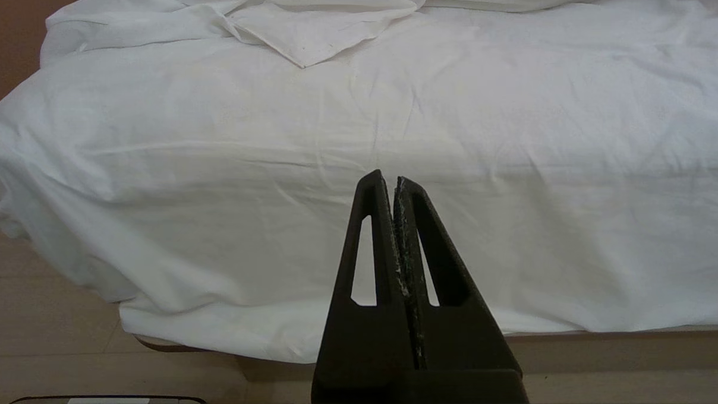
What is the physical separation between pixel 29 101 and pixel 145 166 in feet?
0.454

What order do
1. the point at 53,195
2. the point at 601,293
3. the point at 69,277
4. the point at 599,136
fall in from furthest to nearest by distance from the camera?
the point at 69,277 > the point at 601,293 > the point at 53,195 > the point at 599,136

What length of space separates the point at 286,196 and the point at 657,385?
79.5cm

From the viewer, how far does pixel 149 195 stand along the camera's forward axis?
0.371 meters

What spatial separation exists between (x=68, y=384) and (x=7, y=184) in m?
0.562

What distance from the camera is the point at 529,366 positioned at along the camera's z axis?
27.95 inches

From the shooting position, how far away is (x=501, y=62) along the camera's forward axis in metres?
0.387

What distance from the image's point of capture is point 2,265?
0.942 meters

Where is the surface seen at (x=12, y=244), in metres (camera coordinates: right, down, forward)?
(-0.892, 0.110, 0.991)

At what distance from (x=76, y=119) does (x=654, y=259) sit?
0.595 m

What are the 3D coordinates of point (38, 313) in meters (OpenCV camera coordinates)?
(-0.706, 0.246, 0.847)

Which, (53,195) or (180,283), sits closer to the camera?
(53,195)

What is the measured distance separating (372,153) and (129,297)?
352mm

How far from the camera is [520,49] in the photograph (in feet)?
1.345

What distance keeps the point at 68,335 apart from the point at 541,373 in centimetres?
96.4

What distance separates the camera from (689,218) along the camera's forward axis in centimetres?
36.6

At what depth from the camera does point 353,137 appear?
0.344m

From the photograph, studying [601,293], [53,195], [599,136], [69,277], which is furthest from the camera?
[69,277]

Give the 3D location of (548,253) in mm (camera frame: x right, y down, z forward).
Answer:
(197, 53, 392)

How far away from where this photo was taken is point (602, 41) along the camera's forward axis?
1.421 feet

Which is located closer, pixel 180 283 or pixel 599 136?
pixel 599 136

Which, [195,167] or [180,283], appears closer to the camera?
[195,167]

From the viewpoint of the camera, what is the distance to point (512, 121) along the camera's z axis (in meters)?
0.343
